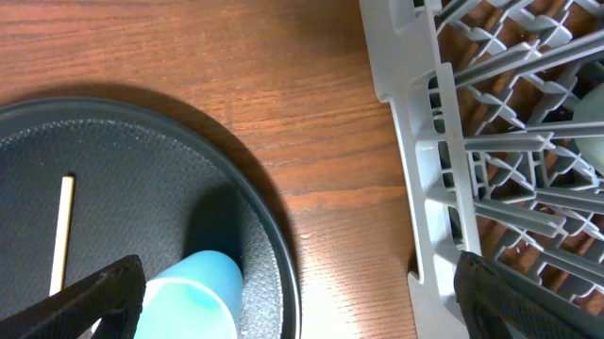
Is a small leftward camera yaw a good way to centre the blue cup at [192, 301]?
Yes
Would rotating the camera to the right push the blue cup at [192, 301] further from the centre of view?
Yes
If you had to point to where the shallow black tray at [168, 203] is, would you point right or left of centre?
Left
